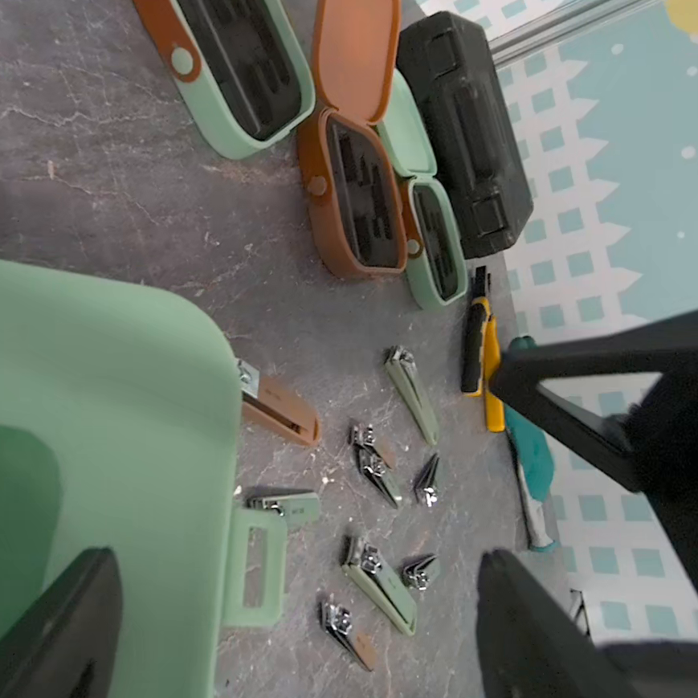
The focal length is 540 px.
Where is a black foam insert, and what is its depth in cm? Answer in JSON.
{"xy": [353, 155], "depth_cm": 38.3}
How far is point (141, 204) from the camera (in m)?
0.230
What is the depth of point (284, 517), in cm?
25.1
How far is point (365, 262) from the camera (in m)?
0.359
